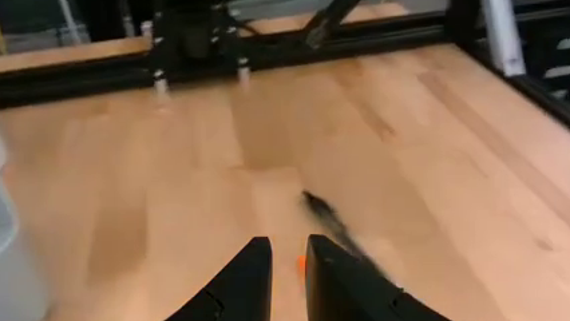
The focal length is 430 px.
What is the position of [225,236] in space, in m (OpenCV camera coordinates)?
(-0.049, 0.062, 0.348)

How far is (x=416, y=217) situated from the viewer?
1.194ft

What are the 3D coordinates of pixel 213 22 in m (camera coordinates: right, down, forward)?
(-0.090, -0.172, 0.540)

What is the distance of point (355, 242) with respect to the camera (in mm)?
343

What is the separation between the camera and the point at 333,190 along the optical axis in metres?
0.390

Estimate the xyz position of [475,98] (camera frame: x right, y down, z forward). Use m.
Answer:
(0.215, -0.070, 0.513)

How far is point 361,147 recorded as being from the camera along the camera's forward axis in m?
0.441

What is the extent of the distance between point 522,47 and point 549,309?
18.47 inches

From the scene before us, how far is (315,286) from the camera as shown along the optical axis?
3.61 inches

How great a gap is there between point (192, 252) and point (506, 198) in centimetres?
26.8

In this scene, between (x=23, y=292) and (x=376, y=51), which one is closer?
(x=23, y=292)

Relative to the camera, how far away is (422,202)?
1.242 ft

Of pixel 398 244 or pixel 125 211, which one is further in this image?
pixel 125 211

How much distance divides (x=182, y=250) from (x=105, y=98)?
0.937ft

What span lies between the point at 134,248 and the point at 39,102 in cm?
30.3

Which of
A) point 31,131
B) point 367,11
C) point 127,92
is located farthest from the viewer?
point 367,11

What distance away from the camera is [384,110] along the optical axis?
49.5 centimetres

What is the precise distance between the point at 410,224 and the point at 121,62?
0.424 meters

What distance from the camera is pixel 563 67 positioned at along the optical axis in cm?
68.4

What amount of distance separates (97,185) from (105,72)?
0.687 ft

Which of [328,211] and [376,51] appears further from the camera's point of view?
[376,51]

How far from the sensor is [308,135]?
459 millimetres

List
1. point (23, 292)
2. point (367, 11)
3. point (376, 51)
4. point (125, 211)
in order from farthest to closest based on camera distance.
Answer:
1. point (367, 11)
2. point (376, 51)
3. point (125, 211)
4. point (23, 292)
